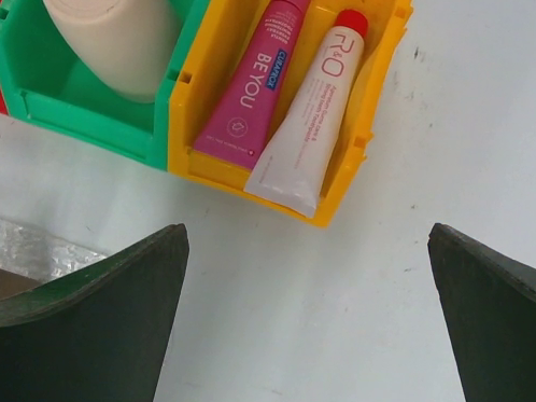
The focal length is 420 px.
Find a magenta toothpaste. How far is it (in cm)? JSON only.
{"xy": [233, 137], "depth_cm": 28.5}
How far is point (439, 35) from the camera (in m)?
0.350
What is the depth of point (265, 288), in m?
0.321
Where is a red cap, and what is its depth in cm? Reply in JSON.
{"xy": [350, 18], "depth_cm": 31.6}
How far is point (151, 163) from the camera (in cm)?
29.7
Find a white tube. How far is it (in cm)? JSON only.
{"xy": [287, 177], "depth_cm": 27.7}
